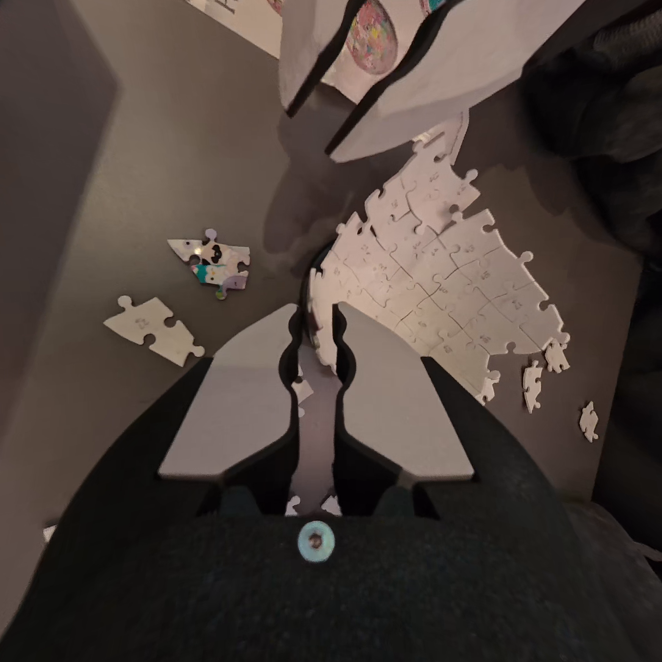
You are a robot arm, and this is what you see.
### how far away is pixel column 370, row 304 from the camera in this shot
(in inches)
7.5

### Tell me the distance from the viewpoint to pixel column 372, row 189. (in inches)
8.0

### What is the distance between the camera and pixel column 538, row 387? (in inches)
11.4

